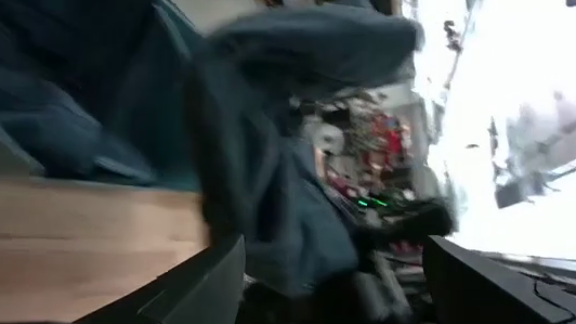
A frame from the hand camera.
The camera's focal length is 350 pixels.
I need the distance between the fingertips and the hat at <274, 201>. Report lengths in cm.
6.7
